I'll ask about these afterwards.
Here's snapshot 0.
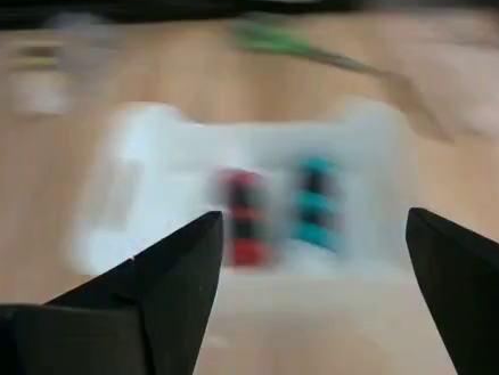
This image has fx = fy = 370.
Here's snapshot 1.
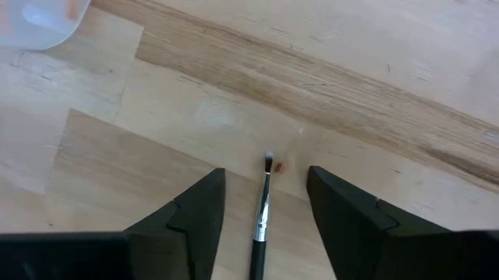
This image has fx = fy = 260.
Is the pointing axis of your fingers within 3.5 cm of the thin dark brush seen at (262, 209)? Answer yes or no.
yes
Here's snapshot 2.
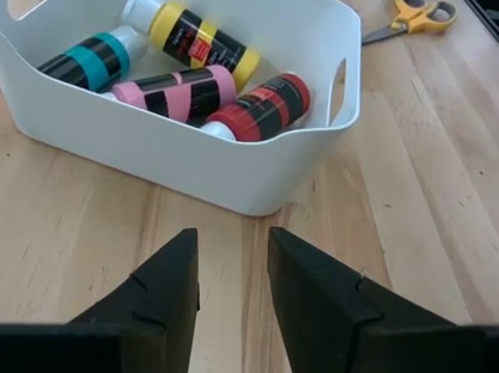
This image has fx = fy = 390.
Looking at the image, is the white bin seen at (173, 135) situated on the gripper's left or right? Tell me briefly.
Left, as far as I can tell.
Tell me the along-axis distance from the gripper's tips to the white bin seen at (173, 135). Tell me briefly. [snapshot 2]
Something like 8.5 cm.
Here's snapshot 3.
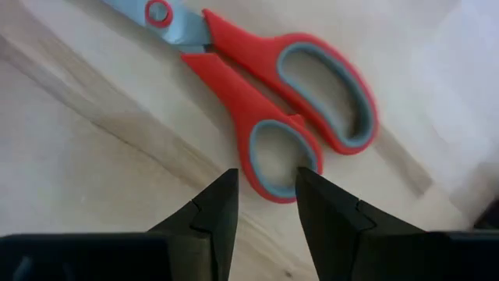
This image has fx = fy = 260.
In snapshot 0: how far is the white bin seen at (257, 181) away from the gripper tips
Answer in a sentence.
The white bin seen at (257, 181) is 20.9 cm away.
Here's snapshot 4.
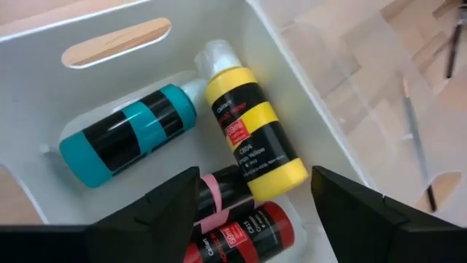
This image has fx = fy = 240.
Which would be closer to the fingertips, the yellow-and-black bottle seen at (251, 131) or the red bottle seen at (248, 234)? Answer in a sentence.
It's the yellow-and-black bottle.
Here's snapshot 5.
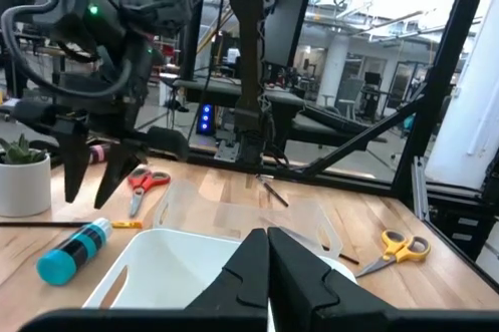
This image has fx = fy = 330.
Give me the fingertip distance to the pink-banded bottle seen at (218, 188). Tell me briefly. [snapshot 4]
4.3 cm, roughly.
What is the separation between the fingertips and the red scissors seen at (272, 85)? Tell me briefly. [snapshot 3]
Close to 4.9 cm.
